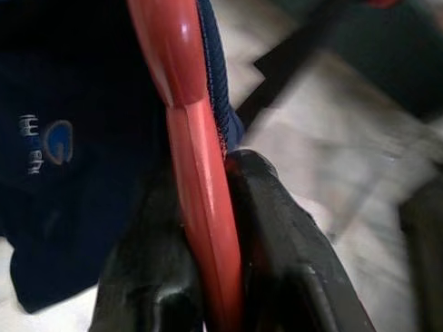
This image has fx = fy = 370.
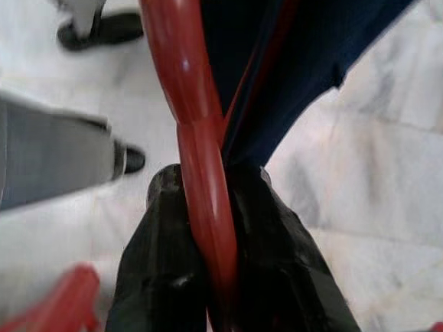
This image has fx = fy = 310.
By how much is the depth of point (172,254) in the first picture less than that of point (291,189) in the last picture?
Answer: 67.6 centimetres.
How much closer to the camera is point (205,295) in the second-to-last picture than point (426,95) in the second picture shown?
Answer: 73.2 centimetres.
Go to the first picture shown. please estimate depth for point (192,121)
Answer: 6.0 centimetres.
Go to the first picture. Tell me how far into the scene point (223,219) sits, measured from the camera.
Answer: 6.1 centimetres.
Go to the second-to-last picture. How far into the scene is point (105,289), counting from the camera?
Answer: 5.6 centimetres.
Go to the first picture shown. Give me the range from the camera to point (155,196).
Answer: 6.9 centimetres.
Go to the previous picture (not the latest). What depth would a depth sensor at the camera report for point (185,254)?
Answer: 5.8 centimetres.
